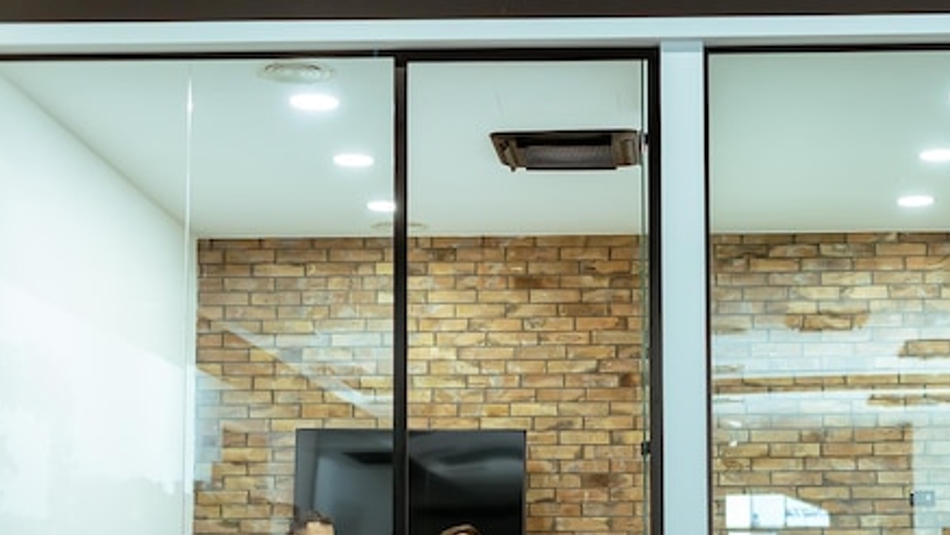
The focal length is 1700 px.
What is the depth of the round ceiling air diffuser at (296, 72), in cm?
634.4
